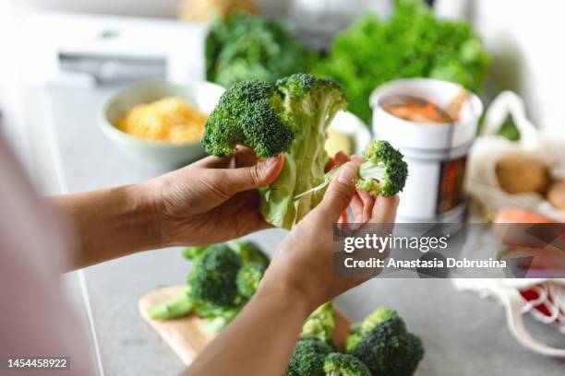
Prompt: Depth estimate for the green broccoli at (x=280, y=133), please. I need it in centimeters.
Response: 84.3 cm

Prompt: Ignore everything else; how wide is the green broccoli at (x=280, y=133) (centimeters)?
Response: 12.7 cm

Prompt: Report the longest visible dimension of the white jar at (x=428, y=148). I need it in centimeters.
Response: 15.4 cm

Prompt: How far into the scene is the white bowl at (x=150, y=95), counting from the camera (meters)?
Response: 1.292 m

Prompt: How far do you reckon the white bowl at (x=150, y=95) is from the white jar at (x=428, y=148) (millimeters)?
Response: 424 mm

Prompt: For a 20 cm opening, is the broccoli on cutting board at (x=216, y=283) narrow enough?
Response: yes

